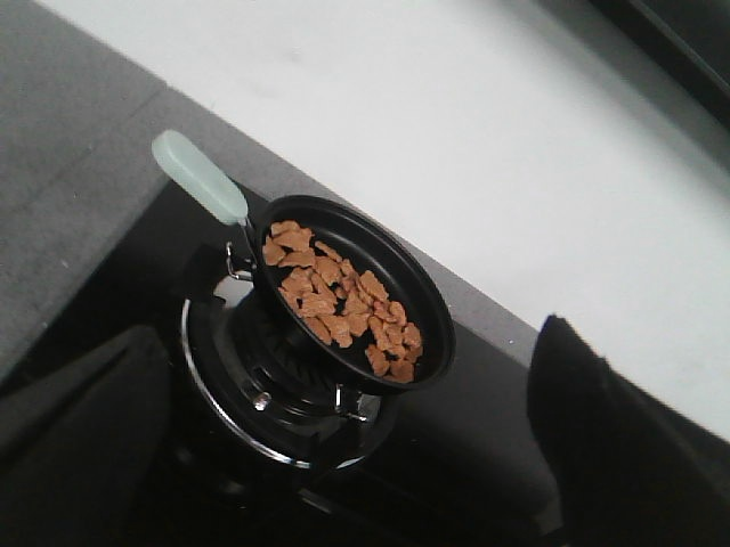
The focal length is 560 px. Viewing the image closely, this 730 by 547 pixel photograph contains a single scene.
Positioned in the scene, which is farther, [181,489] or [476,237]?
[476,237]

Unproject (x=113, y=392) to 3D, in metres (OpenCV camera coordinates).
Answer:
(-0.037, 0.021, 0.083)

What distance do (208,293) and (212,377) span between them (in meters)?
0.058

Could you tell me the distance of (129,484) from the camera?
0.294 feet

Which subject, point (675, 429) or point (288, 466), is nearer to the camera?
point (675, 429)

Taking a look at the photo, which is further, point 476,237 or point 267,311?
point 476,237

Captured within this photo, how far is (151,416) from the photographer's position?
95mm

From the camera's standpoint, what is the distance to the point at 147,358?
9.3 centimetres

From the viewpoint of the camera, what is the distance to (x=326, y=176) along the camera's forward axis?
63.3cm

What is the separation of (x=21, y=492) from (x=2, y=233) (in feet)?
1.075

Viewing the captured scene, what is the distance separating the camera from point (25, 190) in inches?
14.55

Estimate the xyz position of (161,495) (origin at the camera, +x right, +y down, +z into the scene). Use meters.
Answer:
(-0.104, 0.126, 0.287)

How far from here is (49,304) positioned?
1.063 feet

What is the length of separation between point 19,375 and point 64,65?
1.040 feet

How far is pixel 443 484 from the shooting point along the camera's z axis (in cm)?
41.9

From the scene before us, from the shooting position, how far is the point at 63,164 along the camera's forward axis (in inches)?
16.05

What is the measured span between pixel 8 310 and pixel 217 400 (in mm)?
124

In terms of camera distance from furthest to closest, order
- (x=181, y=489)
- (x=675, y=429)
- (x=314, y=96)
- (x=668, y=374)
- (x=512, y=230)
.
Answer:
1. (x=668, y=374)
2. (x=512, y=230)
3. (x=314, y=96)
4. (x=181, y=489)
5. (x=675, y=429)

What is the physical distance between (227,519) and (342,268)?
170mm

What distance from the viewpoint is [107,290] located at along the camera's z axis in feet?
1.154

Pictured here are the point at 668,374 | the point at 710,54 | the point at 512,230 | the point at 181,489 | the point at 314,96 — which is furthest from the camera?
the point at 668,374

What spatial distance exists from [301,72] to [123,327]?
1.083 ft

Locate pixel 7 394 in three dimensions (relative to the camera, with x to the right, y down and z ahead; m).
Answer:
(-0.170, 0.070, 0.267)
